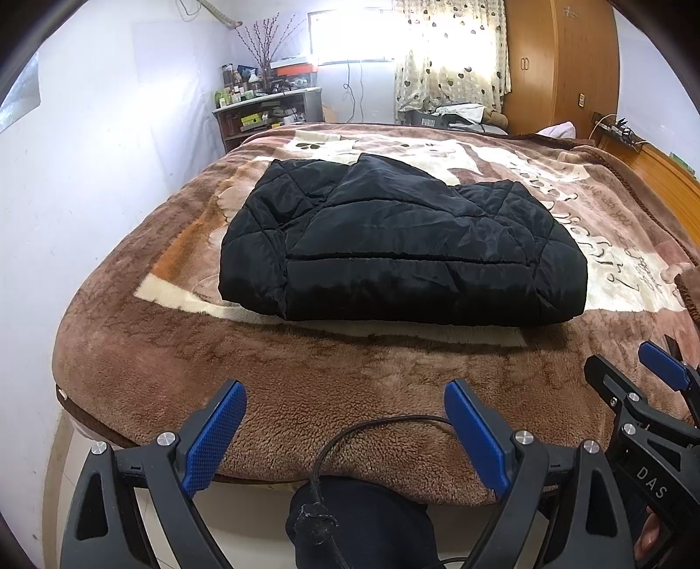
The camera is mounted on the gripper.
the spot at 135,226 distance from the black quilted jacket at 402,244: 1423 mm
brown plush blanket pixel: 306,394
